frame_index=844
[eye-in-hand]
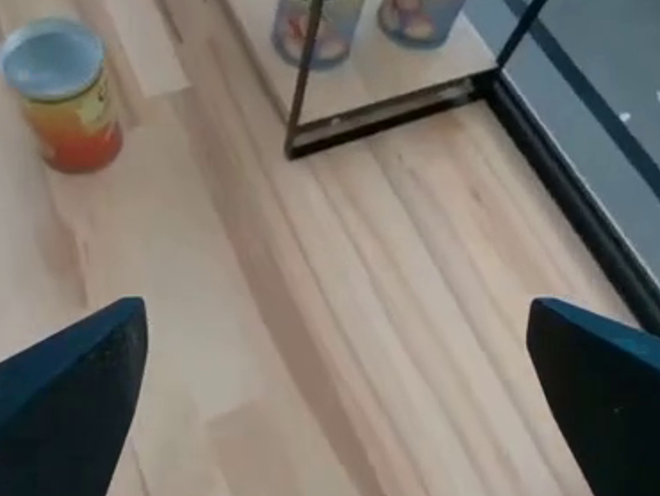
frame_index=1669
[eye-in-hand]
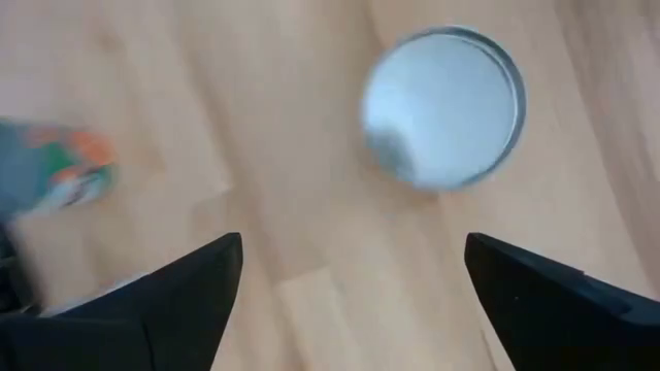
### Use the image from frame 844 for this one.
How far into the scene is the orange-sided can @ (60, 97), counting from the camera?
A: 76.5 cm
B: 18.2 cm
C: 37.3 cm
C

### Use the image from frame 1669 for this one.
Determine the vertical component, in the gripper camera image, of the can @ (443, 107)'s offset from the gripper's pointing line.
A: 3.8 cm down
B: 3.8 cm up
B

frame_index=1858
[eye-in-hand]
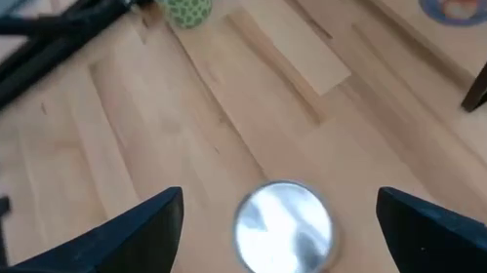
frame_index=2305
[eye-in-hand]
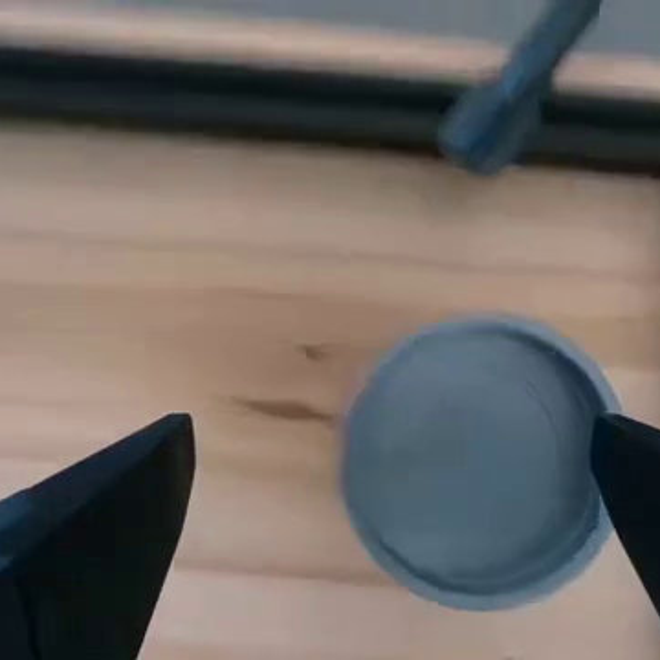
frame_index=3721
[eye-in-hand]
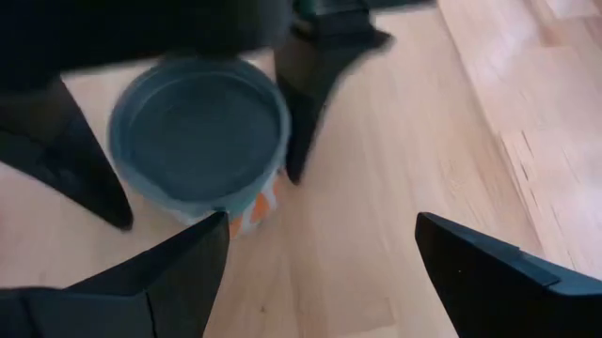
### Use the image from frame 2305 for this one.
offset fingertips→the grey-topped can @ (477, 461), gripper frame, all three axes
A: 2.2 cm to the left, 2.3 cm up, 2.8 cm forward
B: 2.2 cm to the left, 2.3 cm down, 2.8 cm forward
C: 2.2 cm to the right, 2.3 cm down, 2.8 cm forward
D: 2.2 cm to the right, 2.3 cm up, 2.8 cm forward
C

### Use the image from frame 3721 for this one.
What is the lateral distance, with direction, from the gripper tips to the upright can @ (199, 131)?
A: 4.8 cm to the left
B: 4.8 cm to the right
A

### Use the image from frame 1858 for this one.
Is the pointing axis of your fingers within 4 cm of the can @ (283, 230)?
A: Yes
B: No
B

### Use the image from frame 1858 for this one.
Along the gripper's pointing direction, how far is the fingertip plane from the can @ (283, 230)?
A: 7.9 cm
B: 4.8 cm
A

